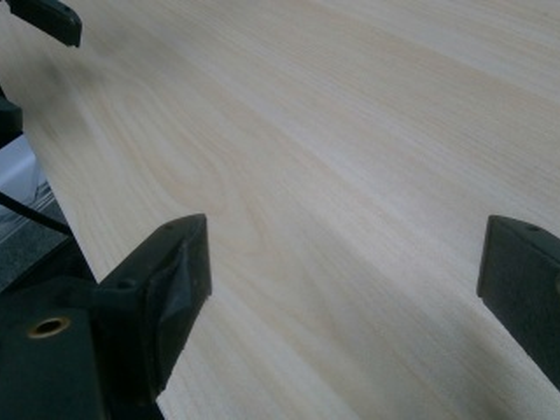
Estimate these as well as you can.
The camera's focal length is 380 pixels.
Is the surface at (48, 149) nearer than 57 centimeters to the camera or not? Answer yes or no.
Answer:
Yes.
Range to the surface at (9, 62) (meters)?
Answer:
0.315 meters.
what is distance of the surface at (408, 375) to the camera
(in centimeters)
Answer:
11.8 centimeters.
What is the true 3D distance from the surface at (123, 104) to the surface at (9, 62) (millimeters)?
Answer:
148 millimeters.
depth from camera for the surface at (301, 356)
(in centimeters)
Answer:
13.2 centimeters.
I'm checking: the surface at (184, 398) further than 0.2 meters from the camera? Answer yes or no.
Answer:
No.
